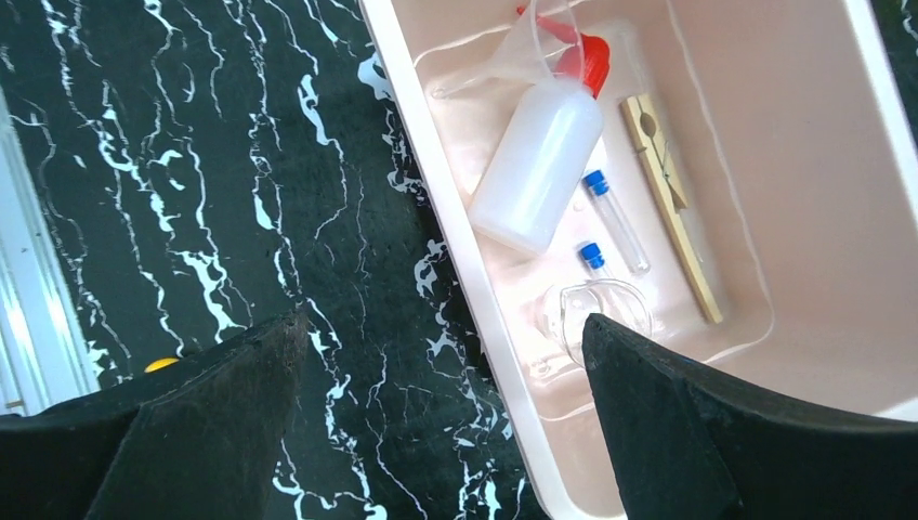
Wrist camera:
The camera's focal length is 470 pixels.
(1) Taking the pink tub at [433, 195] as the reference, is the wooden clamp at [671, 205] farther or closer from the camera's point of view?
Solution: Farther.
(2) Which way in the image, up or down, should the robot move the red cap at [595, 63] to put it at the wooden clamp at [671, 205]?
Solution: Down.
(3) The red cap at [595, 63] is staying where it is; to get the pink tub at [433, 195] there, must it go farther from the camera or closer to it?
Solution: Farther.
(4) To line up with the wooden clamp at [671, 205], should the gripper sidestep left or right?
Solution: Right.
(5) In the image, should the pink tub at [433, 195] move up or down to reach the red cap at [595, 63]?
Solution: Up.
